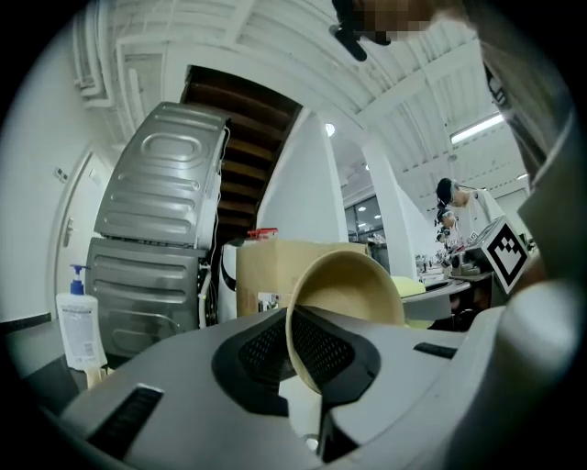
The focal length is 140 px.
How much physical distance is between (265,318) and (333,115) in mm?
1811

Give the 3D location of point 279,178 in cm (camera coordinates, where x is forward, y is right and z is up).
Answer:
(174.5, -18.4, 74.1)

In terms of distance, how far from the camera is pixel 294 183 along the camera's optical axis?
141.9 cm

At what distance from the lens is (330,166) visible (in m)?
1.024

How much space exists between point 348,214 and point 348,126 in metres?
4.052

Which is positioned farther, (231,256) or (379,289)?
(231,256)

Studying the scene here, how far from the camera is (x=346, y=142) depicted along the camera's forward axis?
2422 millimetres

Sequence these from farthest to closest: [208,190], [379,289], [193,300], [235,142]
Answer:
[235,142]
[208,190]
[193,300]
[379,289]

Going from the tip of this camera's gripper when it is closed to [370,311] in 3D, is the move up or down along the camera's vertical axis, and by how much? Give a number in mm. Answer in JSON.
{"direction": "down", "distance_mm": 31}

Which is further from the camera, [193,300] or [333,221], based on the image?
[333,221]

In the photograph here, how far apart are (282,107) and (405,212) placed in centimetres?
180.2

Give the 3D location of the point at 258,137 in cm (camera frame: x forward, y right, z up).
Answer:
(136.1, -39.8, 111.0)

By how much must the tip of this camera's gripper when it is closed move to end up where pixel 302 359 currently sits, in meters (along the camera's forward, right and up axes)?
(-0.024, -0.001, -0.044)

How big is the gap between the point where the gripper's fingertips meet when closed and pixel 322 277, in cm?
3.4

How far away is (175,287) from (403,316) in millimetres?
629

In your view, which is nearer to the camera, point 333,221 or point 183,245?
point 183,245

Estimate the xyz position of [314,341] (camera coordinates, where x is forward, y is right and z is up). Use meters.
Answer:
(0.076, 0.014, -0.069)

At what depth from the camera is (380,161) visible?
56.27 inches

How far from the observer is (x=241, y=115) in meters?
1.175

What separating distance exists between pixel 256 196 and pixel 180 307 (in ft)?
5.328

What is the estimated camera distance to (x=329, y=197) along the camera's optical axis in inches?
39.01

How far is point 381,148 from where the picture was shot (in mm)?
1461

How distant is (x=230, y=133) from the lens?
49.41 inches

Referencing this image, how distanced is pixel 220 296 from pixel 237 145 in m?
1.576

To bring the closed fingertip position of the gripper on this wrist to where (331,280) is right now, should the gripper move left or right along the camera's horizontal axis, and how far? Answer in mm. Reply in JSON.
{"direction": "right", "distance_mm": 32}

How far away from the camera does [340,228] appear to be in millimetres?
909

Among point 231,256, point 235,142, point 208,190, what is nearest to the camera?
point 208,190
